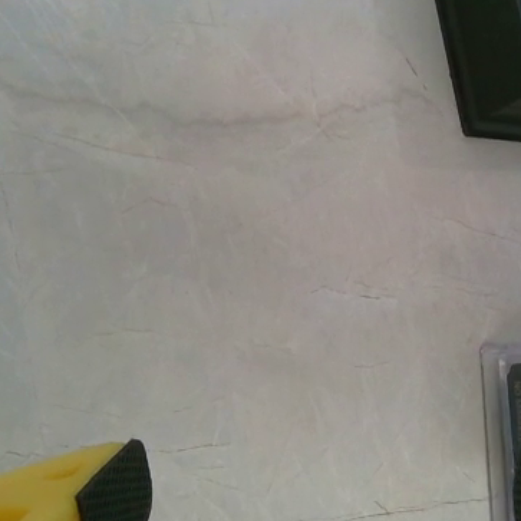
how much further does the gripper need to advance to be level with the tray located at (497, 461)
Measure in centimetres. 11.3 cm
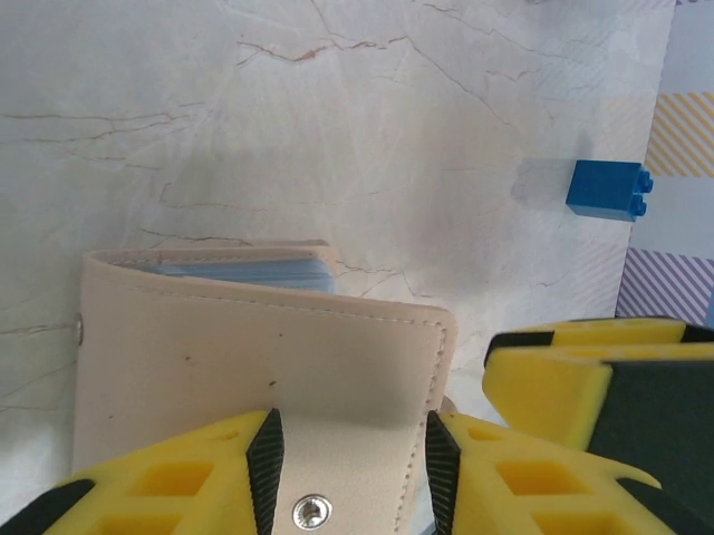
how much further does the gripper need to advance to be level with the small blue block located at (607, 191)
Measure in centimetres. 21.0 cm
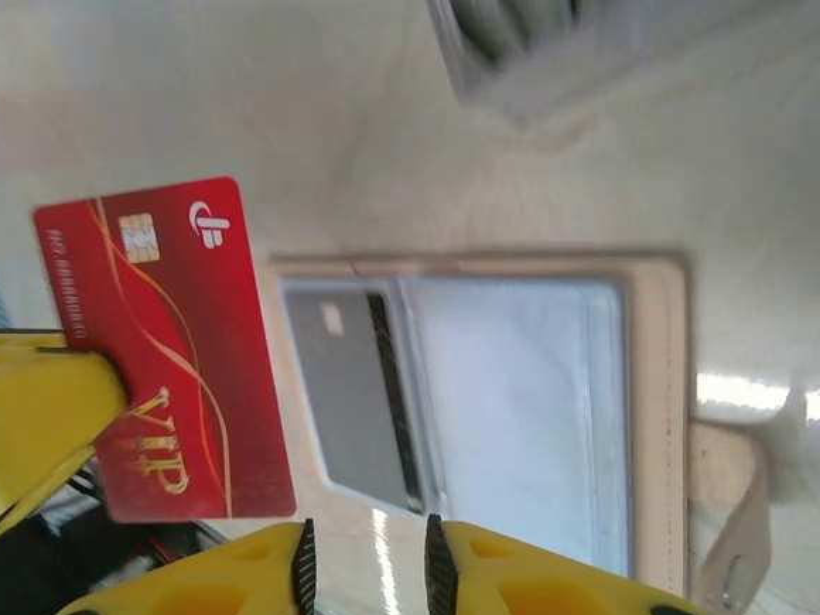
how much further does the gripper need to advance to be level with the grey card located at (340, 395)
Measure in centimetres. 12.3 cm
